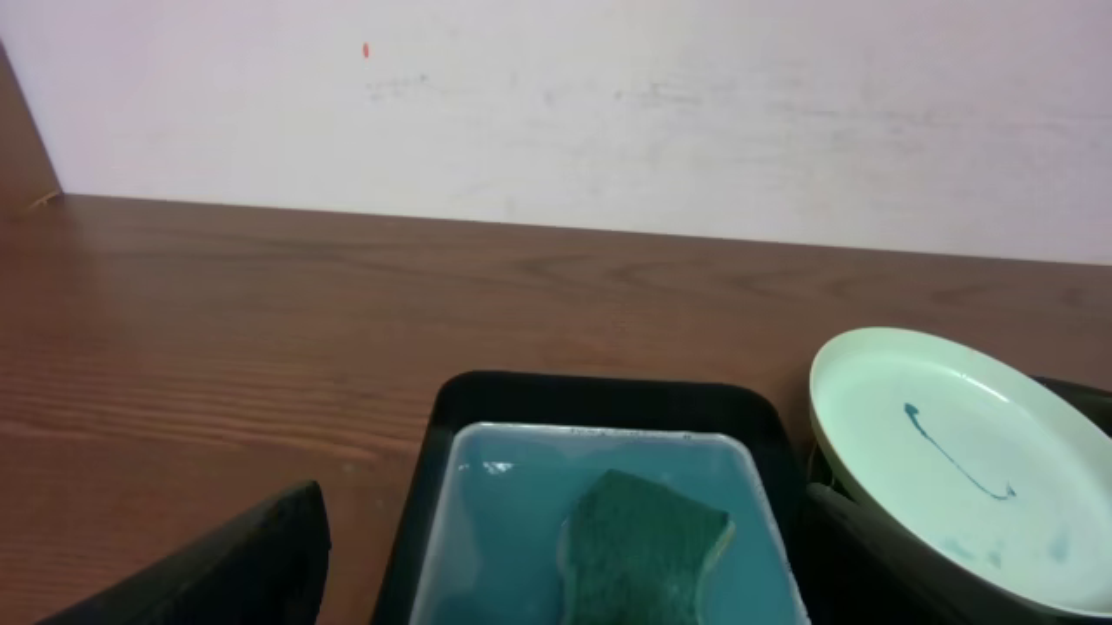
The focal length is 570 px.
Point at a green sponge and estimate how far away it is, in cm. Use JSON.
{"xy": [647, 539], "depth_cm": 25.0}
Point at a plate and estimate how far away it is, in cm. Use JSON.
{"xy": [963, 452], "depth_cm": 33.1}
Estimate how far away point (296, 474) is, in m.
0.30
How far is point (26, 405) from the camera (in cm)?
34.0
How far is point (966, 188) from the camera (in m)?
0.58
